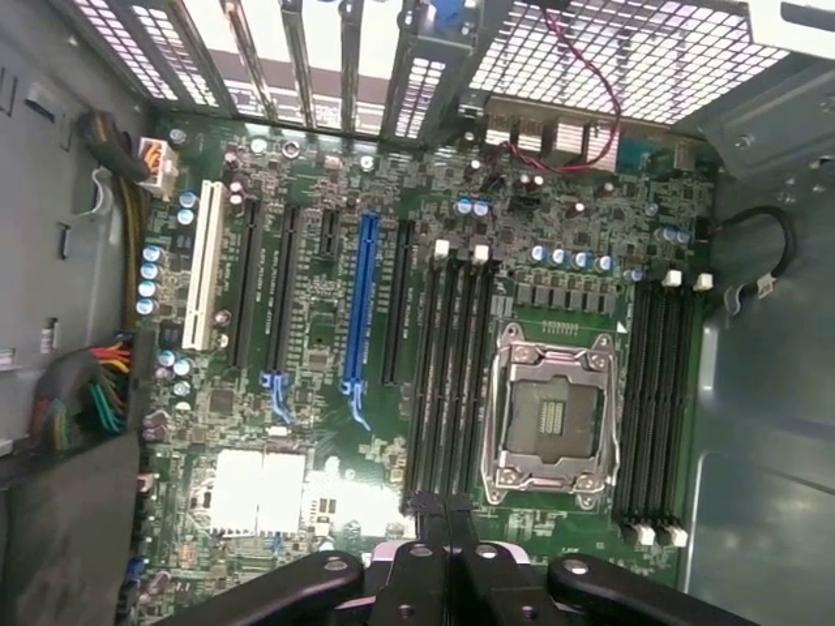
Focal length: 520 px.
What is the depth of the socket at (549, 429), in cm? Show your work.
True size ≈ 8.4 cm
Edge pixels: (547, 492), (554, 344)
Size in the image = √((554 − 547)² + (492 − 344)²) = 148 px
Distance = focal length × true size / size in the image = 520 × 8.4 / 148 = 29.5 cm
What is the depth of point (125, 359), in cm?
24.0
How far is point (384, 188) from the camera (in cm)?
28.5
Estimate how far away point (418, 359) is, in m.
0.285
